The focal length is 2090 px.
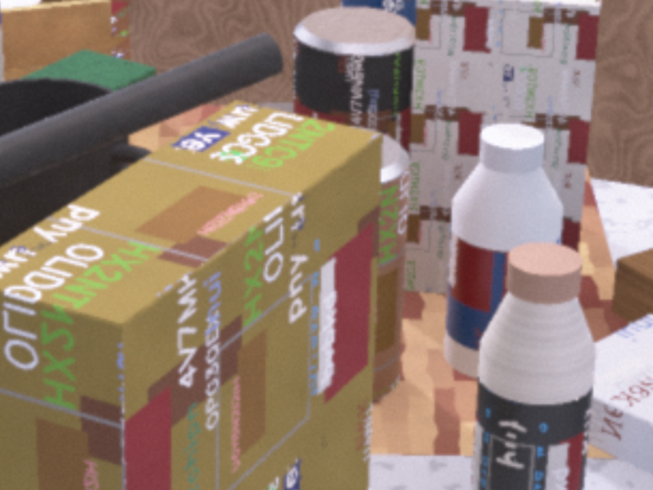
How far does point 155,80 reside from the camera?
100.1 cm

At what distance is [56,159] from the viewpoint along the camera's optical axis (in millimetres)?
977

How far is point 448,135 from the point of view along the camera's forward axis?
1061mm

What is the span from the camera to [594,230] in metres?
1.178

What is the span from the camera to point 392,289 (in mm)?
972

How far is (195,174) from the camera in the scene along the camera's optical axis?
2.353 feet

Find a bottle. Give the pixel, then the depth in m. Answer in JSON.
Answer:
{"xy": [534, 414], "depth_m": 0.843}

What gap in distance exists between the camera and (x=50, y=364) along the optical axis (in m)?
0.637

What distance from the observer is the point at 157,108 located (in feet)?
3.270

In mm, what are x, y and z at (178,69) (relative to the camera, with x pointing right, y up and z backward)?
(-70, 84, -1008)
